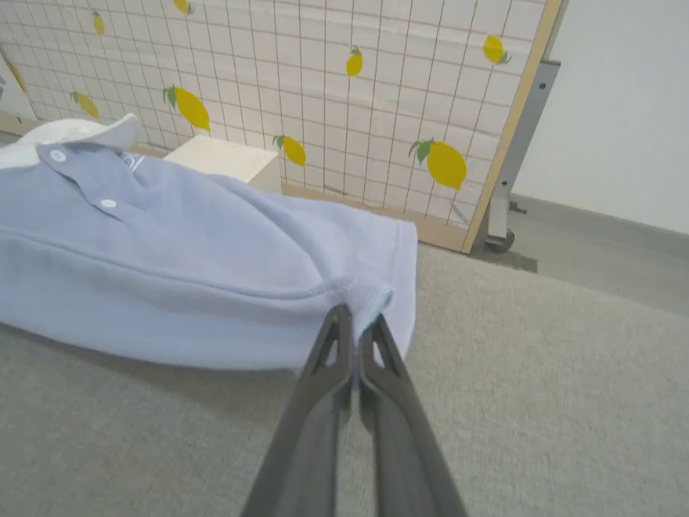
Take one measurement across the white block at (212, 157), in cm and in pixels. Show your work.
Actual size ≈ 24.1 cm
Endpoints: (177, 148), (279, 174)
Size in pixels = √((279 − 177)² + (174 − 148)²) = 105 px
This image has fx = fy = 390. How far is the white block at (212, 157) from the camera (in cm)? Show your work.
Depth = focal length × actual size / size in pixels = 390 × 24.1 / 105 = 89.5 cm
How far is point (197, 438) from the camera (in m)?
0.21
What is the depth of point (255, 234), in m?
0.29
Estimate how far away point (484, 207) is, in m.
0.81
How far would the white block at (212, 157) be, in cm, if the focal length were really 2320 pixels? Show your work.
Depth = focal length × actual size / size in pixels = 2320 × 24.1 / 105 = 532.5 cm
